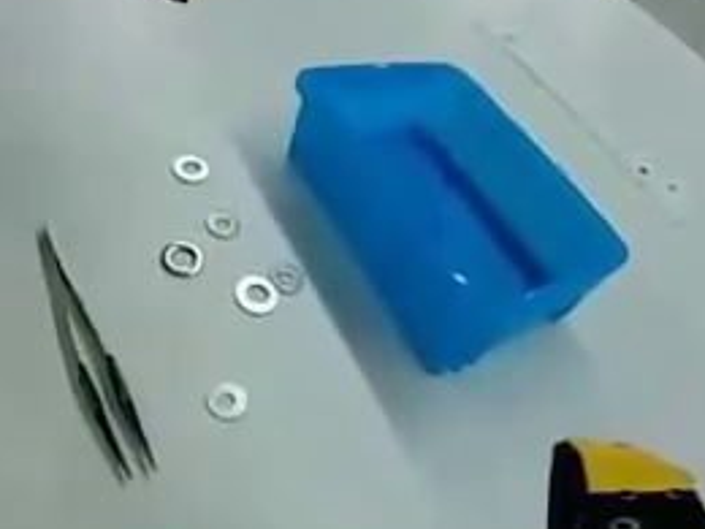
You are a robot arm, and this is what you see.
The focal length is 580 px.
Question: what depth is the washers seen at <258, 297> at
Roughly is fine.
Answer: 254 mm

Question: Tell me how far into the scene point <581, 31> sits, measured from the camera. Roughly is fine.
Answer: 670 mm

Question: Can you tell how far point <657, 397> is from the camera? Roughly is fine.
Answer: 294 mm

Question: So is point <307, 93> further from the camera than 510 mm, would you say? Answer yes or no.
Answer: No

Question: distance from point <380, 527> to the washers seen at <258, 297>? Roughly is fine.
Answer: 114 mm

